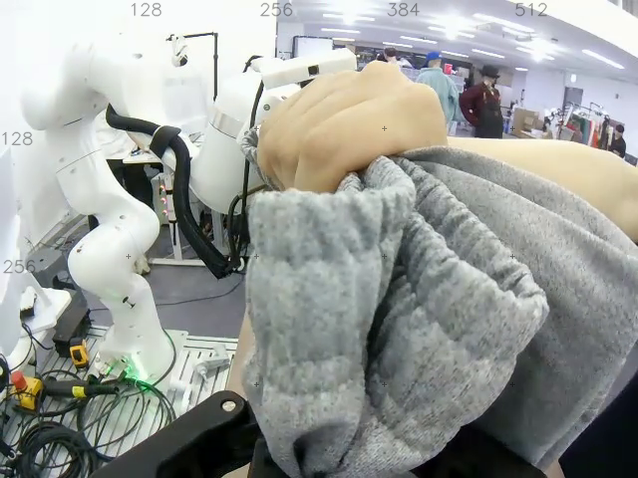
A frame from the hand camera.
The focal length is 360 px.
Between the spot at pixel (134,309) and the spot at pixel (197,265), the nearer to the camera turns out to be the spot at pixel (134,309).
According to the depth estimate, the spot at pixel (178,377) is 78 cm from the camera.
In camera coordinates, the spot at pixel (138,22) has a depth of 311 cm.
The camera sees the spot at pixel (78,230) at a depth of 279 cm.
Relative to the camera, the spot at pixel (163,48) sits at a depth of 208 cm.
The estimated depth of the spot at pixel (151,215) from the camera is 72 cm.
